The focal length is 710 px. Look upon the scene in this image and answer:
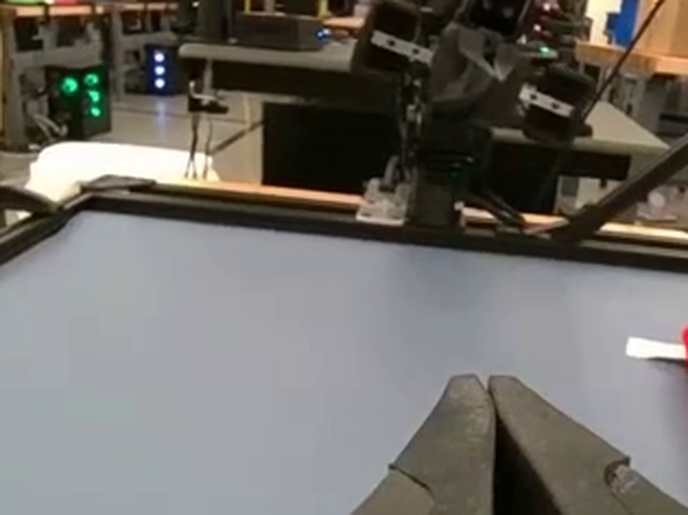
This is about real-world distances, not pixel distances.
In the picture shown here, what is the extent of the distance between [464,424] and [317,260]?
623 mm

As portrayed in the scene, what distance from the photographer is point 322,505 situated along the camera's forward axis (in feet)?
1.176

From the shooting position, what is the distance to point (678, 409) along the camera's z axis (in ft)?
1.477

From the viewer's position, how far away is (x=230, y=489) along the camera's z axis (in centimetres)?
37.1

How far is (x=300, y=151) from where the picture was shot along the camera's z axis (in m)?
1.508

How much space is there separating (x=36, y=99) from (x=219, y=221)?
3.811 m

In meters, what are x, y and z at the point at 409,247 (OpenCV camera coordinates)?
(0.071, -0.010, 0.755)

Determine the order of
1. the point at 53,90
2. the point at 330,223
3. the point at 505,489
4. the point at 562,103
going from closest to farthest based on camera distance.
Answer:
the point at 505,489, the point at 562,103, the point at 330,223, the point at 53,90

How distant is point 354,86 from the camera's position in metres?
1.161

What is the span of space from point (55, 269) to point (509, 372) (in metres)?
0.412

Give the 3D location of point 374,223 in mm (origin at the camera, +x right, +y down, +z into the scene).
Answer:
(35, -36, 765)

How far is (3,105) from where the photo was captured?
13.101 ft

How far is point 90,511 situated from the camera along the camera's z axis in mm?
356

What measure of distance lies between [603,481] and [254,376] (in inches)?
16.86

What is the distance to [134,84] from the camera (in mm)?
4997

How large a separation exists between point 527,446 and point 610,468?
11 mm

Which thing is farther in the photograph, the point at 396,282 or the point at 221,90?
the point at 221,90

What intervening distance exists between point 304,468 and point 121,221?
19.01 inches

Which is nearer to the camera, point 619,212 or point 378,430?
point 378,430

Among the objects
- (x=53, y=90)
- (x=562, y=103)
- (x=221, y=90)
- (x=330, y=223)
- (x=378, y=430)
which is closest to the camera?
(x=378, y=430)

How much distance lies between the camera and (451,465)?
0.240 ft

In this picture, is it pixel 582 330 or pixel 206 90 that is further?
pixel 206 90

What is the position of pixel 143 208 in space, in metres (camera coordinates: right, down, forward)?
(-0.217, -0.053, 0.808)
